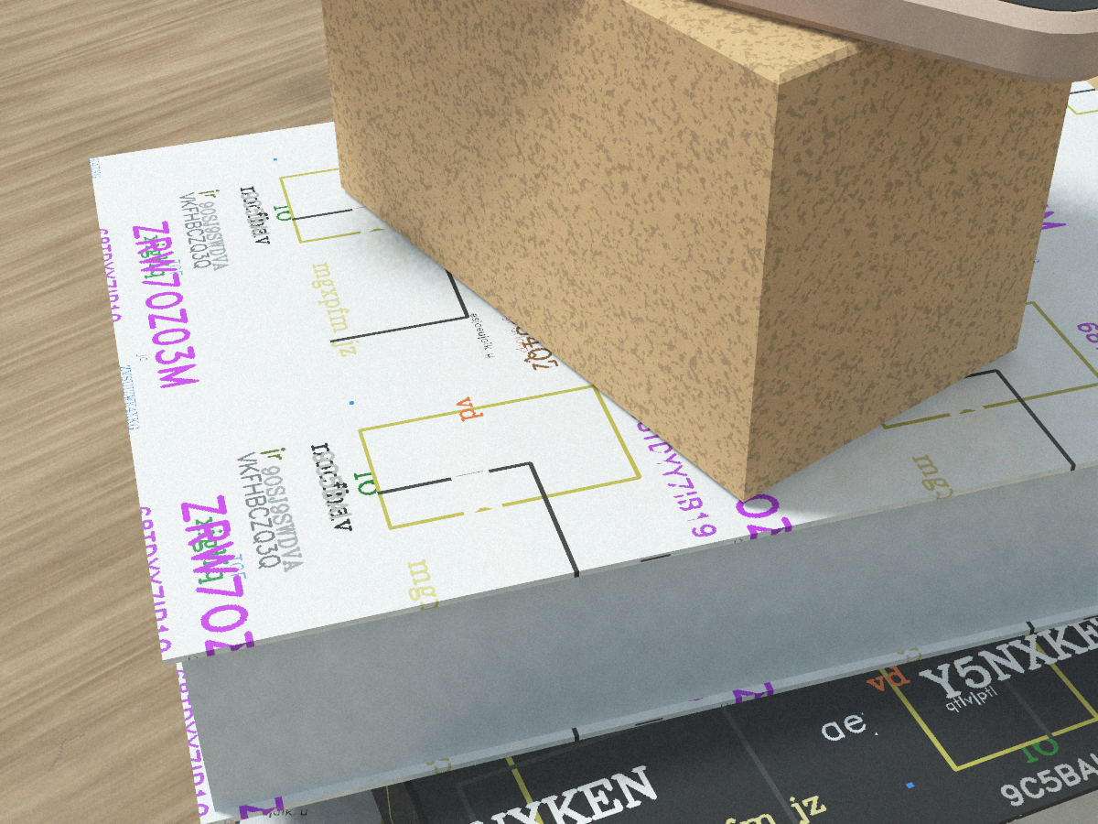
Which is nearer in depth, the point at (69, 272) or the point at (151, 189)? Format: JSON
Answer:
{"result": "point at (151, 189)"}
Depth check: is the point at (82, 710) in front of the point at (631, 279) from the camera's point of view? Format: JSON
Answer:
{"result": false}
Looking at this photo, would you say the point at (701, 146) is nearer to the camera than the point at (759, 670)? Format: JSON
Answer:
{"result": true}
